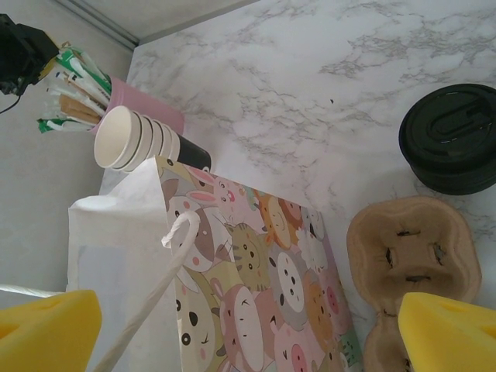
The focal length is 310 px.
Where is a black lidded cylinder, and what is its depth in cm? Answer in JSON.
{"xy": [453, 140], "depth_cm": 25.7}
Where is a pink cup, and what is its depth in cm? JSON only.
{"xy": [147, 104], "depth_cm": 54.8}
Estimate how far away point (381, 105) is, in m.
0.386
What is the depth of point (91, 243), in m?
0.248
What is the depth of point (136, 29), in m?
0.788
